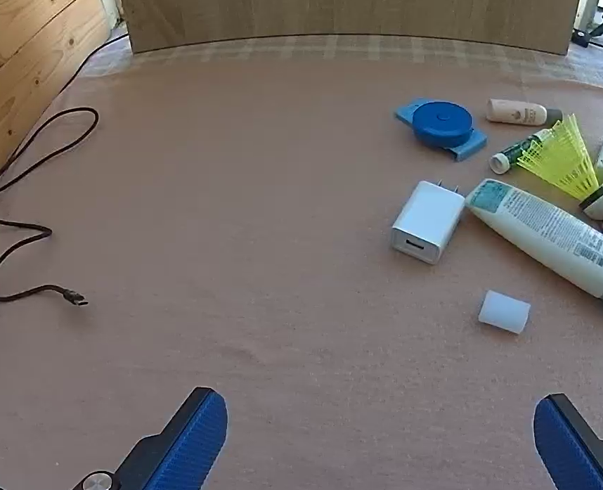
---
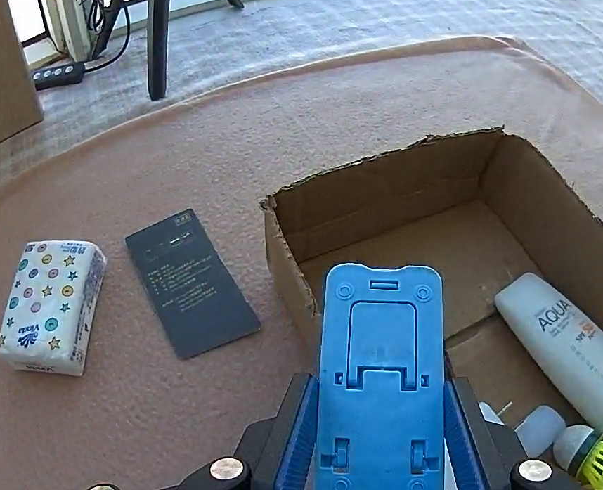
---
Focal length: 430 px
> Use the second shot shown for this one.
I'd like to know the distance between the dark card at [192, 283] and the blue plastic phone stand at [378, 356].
approximately 0.158 meters
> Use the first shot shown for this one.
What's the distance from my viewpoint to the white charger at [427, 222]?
approximately 0.264 meters
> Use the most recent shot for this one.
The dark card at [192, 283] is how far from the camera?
approximately 0.253 meters
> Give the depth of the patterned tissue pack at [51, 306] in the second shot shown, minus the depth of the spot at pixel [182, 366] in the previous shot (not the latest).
-0.042 meters
